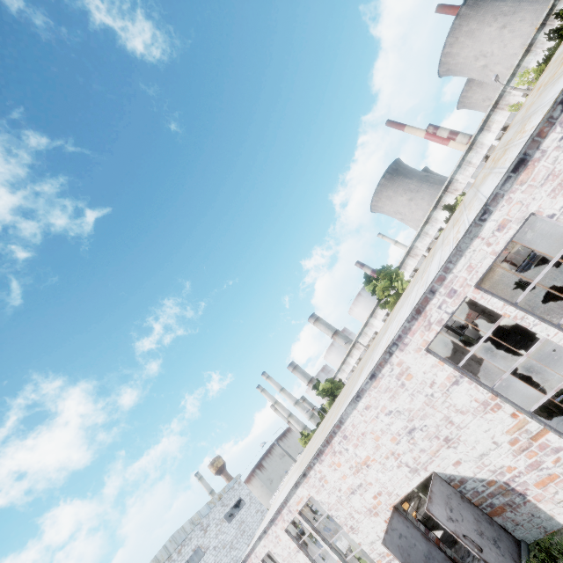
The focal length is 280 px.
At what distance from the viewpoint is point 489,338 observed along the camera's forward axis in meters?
16.9

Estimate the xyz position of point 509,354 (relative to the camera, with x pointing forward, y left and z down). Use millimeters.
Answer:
(13445, -10903, 3508)

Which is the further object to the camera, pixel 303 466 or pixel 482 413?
pixel 303 466

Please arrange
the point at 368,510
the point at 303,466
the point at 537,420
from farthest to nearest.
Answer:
the point at 303,466 → the point at 368,510 → the point at 537,420

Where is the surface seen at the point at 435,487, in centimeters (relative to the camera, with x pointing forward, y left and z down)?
(741, -406, 543)

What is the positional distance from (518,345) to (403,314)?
426 inches

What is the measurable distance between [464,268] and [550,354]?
8755 millimetres

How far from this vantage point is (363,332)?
45875mm

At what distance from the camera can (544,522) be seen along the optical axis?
646 cm

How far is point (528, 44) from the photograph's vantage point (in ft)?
88.6

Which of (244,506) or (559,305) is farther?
(244,506)

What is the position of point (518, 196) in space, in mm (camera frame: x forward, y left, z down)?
(5289, -4454, -1595)

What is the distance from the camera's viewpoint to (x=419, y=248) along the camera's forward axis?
37.7 metres

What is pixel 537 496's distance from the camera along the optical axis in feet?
21.0

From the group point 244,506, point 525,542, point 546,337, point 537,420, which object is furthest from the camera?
point 244,506

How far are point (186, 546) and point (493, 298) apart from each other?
40121 millimetres

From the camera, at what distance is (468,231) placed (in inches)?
232

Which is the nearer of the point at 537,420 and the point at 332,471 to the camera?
the point at 537,420

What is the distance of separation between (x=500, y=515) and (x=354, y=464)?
3.91 metres

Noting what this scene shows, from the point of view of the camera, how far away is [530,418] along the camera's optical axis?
611cm

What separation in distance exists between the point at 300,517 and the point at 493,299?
473 inches

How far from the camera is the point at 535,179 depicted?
510 cm

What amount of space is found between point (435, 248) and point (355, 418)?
20.9 ft
